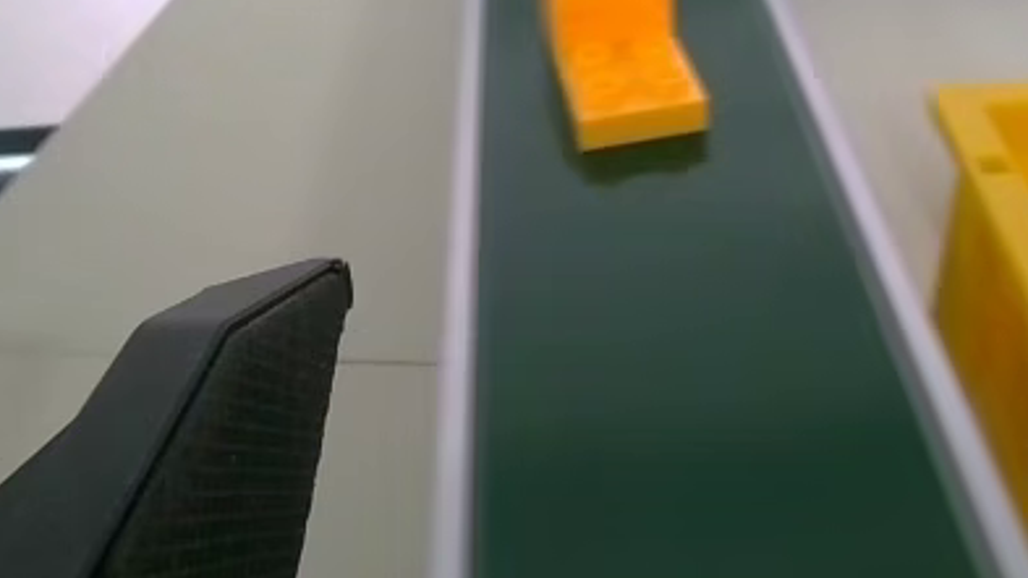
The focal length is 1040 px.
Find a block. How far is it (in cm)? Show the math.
Location: (621, 32)
Edges: (547, 49), (676, 16)
Size in the image = sqrt((676 - 547)^2 + (49 - 16)^2) = 133 px
Physical size ≈ 3.4 cm
Depth = focal length * physical size / size in the image = 1040 * 3.4 / 133 = 26.6 cm
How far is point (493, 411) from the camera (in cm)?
18.3
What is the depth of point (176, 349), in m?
0.075
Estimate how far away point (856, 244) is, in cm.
21.4
